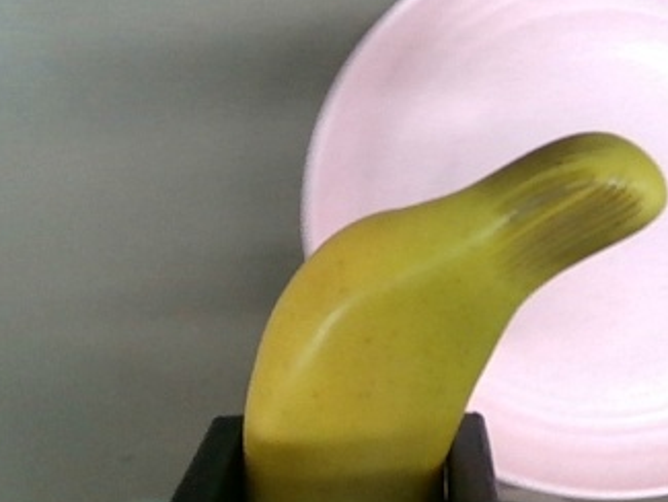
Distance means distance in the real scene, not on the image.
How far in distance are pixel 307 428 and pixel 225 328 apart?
19.5 cm

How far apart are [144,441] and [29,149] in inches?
5.21

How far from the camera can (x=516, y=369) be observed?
29.2 cm

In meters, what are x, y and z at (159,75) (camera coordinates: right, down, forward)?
(-0.065, -0.066, 0.300)

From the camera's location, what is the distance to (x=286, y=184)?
301 mm

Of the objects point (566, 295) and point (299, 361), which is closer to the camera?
point (299, 361)

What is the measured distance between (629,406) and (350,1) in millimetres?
176

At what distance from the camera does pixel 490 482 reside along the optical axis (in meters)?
0.14

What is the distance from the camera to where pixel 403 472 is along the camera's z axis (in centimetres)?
13.9

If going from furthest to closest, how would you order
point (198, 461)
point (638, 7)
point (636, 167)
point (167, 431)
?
point (167, 431), point (638, 7), point (198, 461), point (636, 167)

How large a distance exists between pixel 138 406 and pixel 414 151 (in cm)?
16.8

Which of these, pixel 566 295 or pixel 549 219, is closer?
pixel 549 219

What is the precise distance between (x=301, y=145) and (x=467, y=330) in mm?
172

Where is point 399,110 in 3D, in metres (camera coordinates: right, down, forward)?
(0.023, -0.048, 0.268)

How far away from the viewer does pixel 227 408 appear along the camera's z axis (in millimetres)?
342

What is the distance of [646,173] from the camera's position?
0.13m

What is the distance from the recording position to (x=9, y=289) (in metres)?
0.35

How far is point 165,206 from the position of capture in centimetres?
31.8

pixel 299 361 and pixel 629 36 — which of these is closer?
pixel 299 361

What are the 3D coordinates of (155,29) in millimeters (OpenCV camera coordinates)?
(-66, -82, 294)

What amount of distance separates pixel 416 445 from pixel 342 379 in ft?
0.06

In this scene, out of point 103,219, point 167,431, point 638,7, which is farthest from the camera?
point 167,431

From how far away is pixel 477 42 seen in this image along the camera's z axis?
0.840 ft
